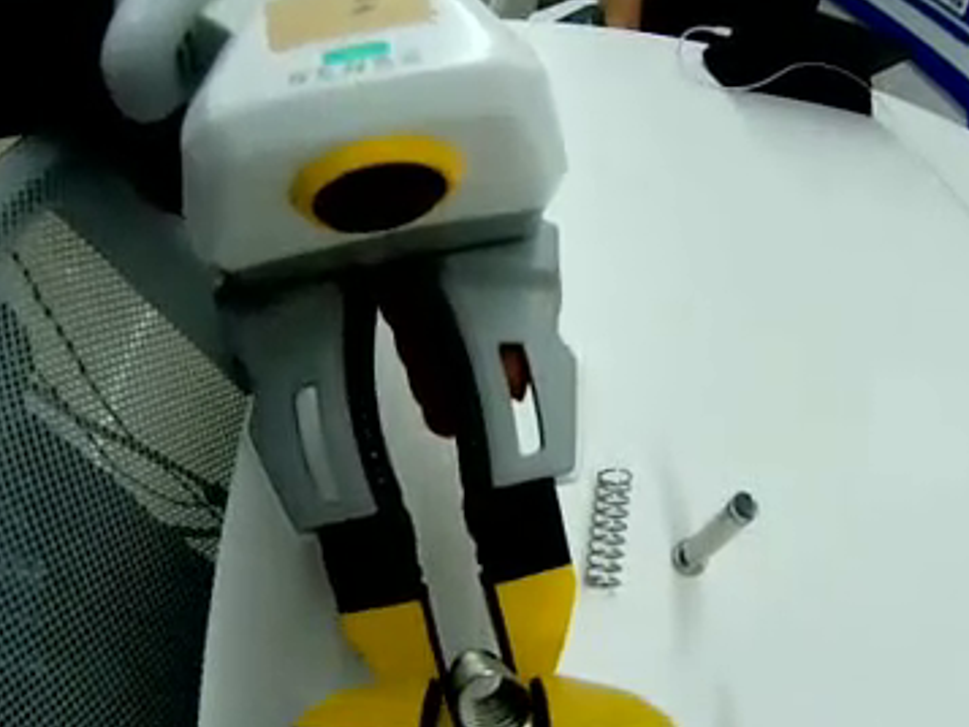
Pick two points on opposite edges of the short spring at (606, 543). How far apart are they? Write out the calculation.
Physical size: about 5.2 cm
Edge pixels: (602, 588), (615, 466)
Apparent size = sqrt((615 - 602)^2 + (588 - 466)^2) = 123 px
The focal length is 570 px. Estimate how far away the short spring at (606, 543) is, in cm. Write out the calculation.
Depth = focal length * physical size / apparent size = 570 * 5.2 / 123 = 24.1 cm
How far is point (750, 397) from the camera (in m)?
0.279
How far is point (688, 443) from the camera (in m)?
0.263
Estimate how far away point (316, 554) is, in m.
0.229
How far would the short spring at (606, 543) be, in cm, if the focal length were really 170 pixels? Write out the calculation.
Depth = focal length * physical size / apparent size = 170 * 5.2 / 123 = 7.2 cm
